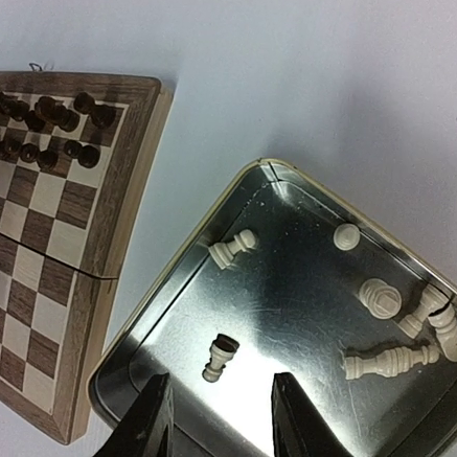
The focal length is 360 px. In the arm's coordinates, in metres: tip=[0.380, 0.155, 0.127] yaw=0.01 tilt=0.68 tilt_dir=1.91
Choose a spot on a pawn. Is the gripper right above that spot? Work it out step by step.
Pawn: pixel (245, 242)
Where the gripper would land: (275, 323)
Error right in the picture ≈ -0.016 m
Error up in the picture ≈ 0.052 m
Picture right, in the arm's axes = (cos(yaw), sin(yaw)) = (cos(0.01), sin(0.01)) = (1.000, 0.010)
Picture up, in the arm's axes = (-sin(yaw), cos(yaw)) = (-0.010, 1.000)
Move = error right * picture right + error up * picture up = -0.016 * (1.000, 0.010) + 0.052 * (-0.010, 1.000) = (-0.017, 0.052) m
New position = tip + move = (0.380, 0.155) + (-0.017, 0.052) = (0.363, 0.207) m
Distance to move = sqrt((-0.017)^2 + 0.052^2) = 0.055 m
Lined up (within 0.02 m)? 0.055 >= 0.02, so no
